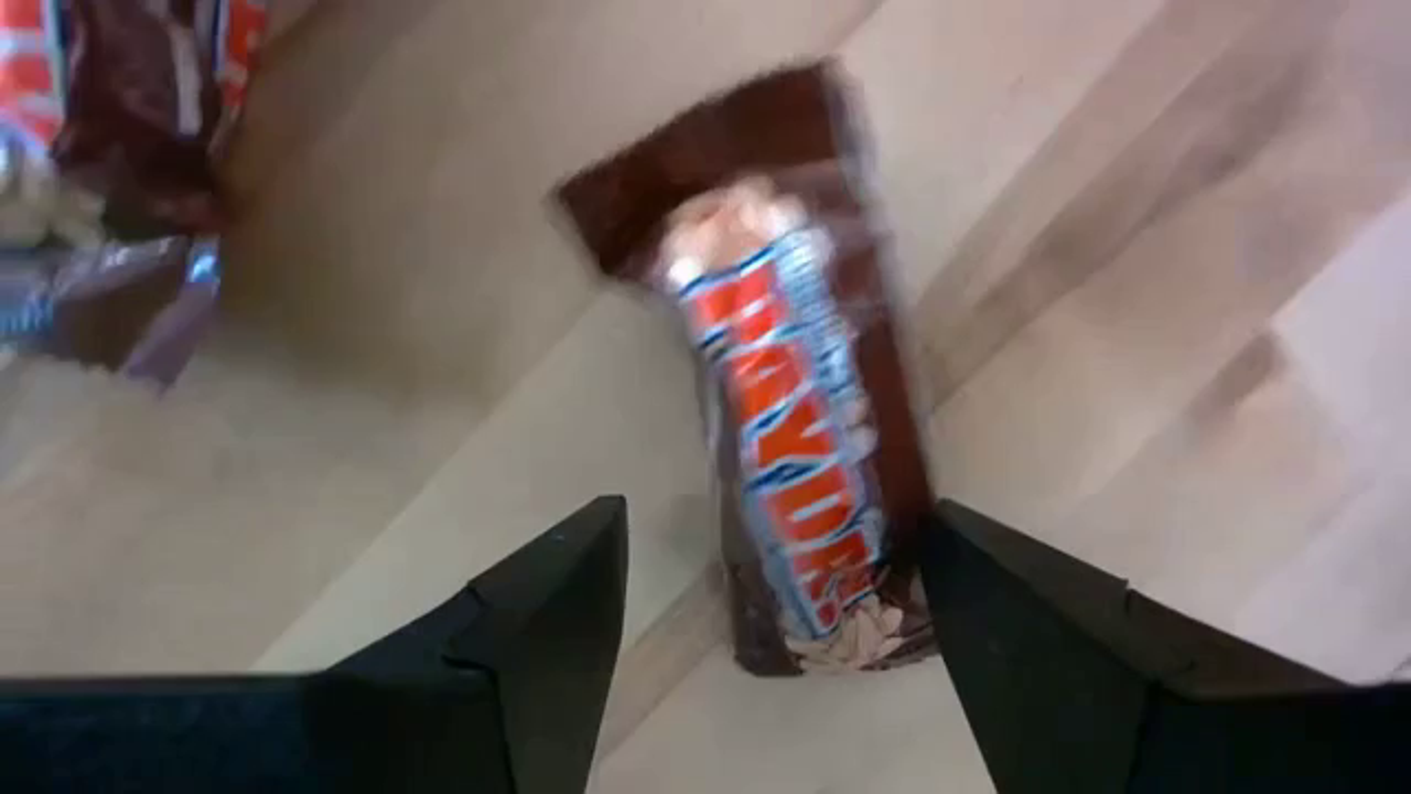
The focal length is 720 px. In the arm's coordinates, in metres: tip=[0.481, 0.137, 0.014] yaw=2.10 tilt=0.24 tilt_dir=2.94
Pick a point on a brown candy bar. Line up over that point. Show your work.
Brown candy bar: at (785, 362)
Where the gripper would land: (777, 528)
Offset right in the image ≈ -0.004 m
Offset up in the image ≈ 0.027 m
Image right, in the arm's axes = (cos(yaw), sin(yaw)) = (cos(2.10), sin(2.10)) = (-0.505, 0.863)
Image up, in the arm's axes = (-sin(yaw), cos(yaw)) = (-0.863, -0.505)
Move = offset right · image right + offset up · image up = -0.004 · (-0.505, 0.863) + 0.027 · (-0.863, -0.505) = (-0.021, -0.017) m
Goal = tip + move = (0.481, 0.137) + (-0.021, -0.017) = (0.460, 0.120) m
Length of the move = √((-0.021)² + (-0.017)²) = 0.027 m
Already lined up (within 0.02 m)? 0.027 ≥ 0.02, so no
